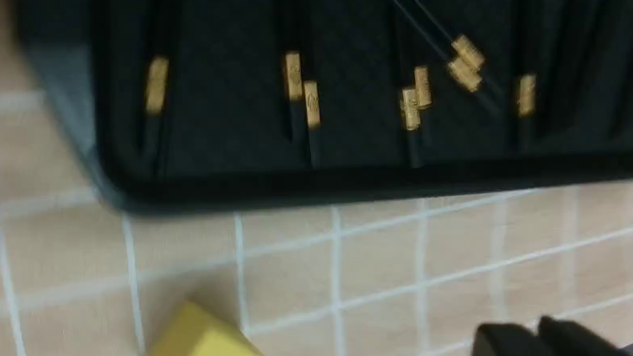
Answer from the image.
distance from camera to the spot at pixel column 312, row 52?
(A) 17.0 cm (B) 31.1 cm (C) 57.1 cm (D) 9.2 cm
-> B
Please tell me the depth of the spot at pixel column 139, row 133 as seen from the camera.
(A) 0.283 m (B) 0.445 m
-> A
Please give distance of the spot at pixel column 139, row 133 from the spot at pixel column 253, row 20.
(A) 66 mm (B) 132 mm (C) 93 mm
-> A
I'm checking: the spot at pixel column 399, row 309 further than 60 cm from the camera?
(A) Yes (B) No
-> B
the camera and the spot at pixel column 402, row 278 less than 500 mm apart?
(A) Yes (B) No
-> A
